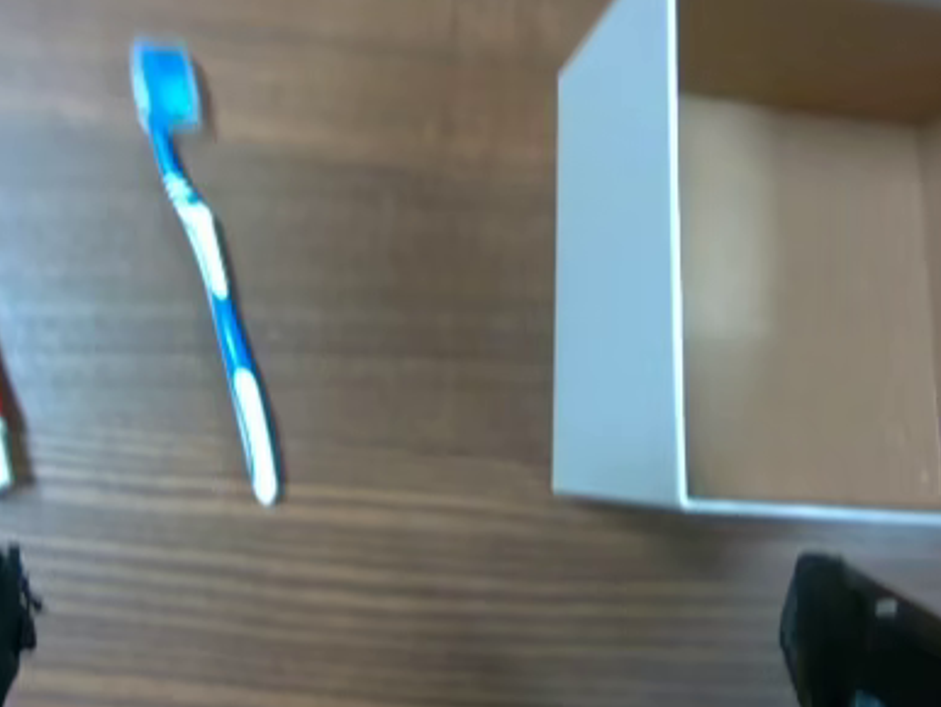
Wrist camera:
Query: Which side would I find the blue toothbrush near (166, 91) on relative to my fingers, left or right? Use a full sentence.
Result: The side of the gripper that the blue toothbrush is on is the left.
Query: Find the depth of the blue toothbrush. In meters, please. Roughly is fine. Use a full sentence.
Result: The blue toothbrush lies at roughly 0.31 m from the camera.
